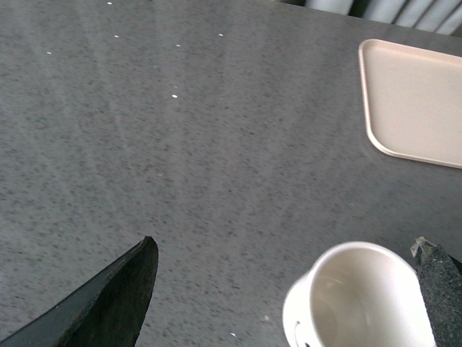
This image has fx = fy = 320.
In this image, the mug located at (360, 317) sits on the gripper's right.
Measured in the wrist cam image, the mug located at (360, 317)'s vertical distance from the end effector's aim line is 18 cm down.
